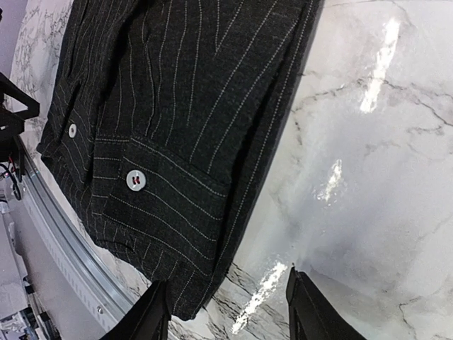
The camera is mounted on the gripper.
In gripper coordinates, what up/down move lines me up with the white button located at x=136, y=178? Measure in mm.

26 mm up.

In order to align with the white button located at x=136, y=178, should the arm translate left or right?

Left.

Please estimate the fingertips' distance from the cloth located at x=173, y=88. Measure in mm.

95 mm.

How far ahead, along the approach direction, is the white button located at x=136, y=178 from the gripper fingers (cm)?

5.2 cm.

